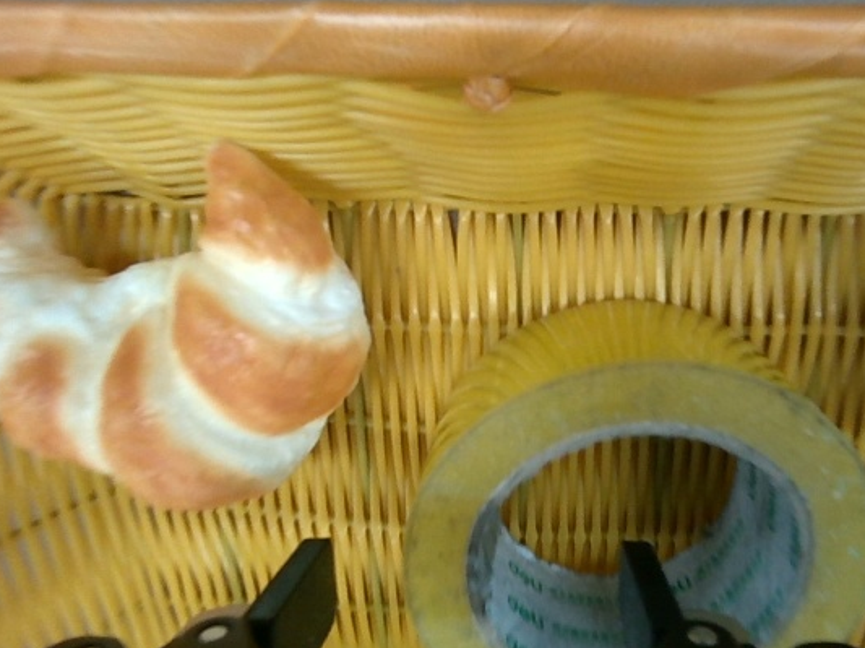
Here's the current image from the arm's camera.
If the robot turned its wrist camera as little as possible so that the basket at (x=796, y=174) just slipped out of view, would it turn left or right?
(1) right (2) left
2
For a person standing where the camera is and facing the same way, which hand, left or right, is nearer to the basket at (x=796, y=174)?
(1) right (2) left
1
